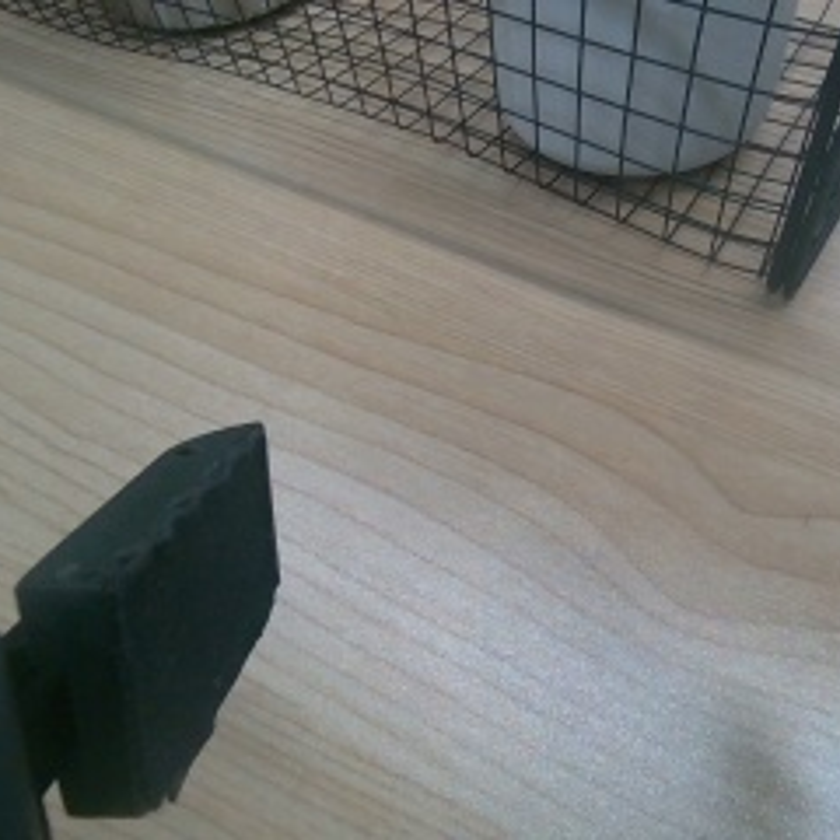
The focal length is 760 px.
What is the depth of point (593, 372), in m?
0.178
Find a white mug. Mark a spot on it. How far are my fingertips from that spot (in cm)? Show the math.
Where the fingertips would meet: at (566, 463), depth ≈ 11.2 cm
White mug: at (642, 78), depth ≈ 18.8 cm
Ahead = object depth - fingertip depth = 18.8 - 11.2 = 7.6 cm
Right of the fingertips ≈ 2.5 cm
Down from the fingertips ≈ -9.1 cm
Straight-line distance = √(ahead² + right² + down²) = √(7.6² + 2.5² + (-9.1)²) = 12.1 cm
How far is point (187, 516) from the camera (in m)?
0.073
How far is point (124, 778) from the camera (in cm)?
6.6
